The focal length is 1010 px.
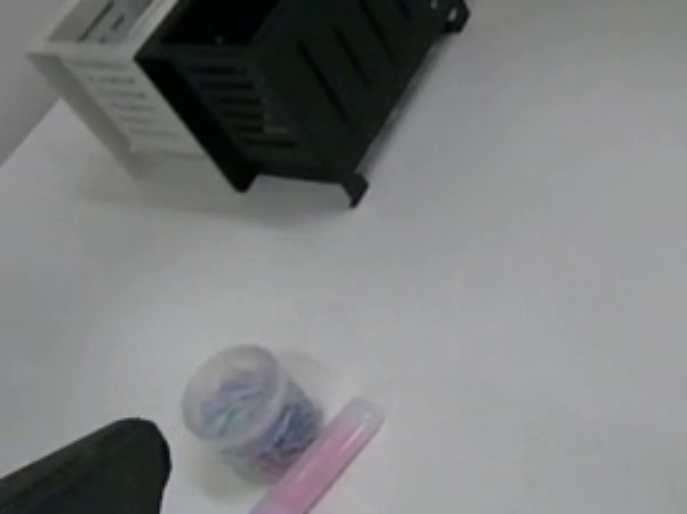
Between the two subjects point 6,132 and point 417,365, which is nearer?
point 417,365

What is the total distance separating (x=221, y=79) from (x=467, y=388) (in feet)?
0.808

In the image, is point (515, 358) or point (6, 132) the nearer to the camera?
point (515, 358)

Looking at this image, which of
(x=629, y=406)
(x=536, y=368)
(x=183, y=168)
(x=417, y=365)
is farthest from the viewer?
(x=183, y=168)

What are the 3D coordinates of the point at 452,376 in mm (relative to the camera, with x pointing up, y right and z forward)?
(-65, 60, 545)

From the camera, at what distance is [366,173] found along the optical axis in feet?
2.233

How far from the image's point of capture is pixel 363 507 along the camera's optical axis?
518 millimetres

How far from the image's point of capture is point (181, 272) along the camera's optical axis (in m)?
0.702

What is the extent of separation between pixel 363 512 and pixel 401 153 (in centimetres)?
26.0

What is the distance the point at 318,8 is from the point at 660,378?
11.81 inches

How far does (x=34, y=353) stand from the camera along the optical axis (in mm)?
717

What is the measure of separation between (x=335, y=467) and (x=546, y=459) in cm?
11.6

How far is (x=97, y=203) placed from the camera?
2.612 feet

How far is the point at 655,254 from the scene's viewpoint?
53.4 cm

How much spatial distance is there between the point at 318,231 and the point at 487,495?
0.787 ft

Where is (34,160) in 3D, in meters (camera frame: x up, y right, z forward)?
(0.079, -0.253, 0.876)

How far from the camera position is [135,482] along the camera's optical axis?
0.462 ft

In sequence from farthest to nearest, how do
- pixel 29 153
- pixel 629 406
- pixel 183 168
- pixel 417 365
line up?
pixel 29 153, pixel 183 168, pixel 417 365, pixel 629 406

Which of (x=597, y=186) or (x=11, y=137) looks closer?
(x=597, y=186)

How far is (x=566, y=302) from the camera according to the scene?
1.771 feet

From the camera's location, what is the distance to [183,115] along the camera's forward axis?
0.675 meters

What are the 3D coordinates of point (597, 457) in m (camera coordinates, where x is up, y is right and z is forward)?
(-0.098, 0.124, 0.474)

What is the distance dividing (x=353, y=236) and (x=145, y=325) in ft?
0.499
